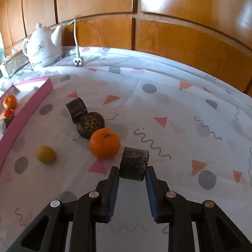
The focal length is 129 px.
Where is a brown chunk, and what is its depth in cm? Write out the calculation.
Location: (134, 164)
Opposite edges: (131, 179), (137, 148)
Span in pixels = √((137 - 131)² + (179 - 148)²) = 32 px
Real span ≈ 3.1 cm
Depth = focal length × real span / span in pixels = 129 × 3.1 / 32 = 12.5 cm
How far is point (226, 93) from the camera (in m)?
0.266
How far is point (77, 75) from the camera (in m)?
0.281
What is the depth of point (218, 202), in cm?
13.1
